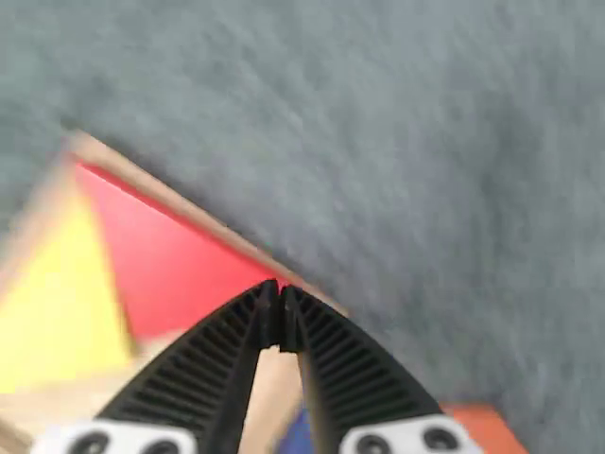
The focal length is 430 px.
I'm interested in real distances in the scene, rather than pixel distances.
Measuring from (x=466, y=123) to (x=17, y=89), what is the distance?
0.611 ft

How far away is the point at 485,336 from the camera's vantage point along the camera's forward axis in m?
0.190

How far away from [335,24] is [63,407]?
19.0 cm

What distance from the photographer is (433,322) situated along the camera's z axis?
0.187m

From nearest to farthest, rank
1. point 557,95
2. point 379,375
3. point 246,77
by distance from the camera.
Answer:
point 379,375
point 246,77
point 557,95

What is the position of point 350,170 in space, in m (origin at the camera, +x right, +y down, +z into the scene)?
(0.017, -0.024, 0.184)

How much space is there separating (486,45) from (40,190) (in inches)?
7.83

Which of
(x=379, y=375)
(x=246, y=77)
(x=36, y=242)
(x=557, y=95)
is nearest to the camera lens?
(x=379, y=375)

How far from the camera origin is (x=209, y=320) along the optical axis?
0.107 meters

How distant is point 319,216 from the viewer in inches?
7.13

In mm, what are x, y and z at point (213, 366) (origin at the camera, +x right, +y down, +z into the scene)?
(-21, 30, 93)

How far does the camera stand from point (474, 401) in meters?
0.189

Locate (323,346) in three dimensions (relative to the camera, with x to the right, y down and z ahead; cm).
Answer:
(0.3, 2.9, 10.3)

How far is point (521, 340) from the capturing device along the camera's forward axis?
193 millimetres

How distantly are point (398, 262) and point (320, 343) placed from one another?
0.088 meters

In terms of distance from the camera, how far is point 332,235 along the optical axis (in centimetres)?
18.2

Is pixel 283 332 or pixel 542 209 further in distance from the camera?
pixel 542 209

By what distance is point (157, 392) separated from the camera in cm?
8.3

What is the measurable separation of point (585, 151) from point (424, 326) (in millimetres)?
112

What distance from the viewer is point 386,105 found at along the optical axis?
0.612ft

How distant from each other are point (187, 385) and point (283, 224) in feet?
0.322

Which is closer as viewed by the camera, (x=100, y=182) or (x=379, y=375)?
(x=379, y=375)

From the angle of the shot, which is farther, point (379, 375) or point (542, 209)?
point (542, 209)
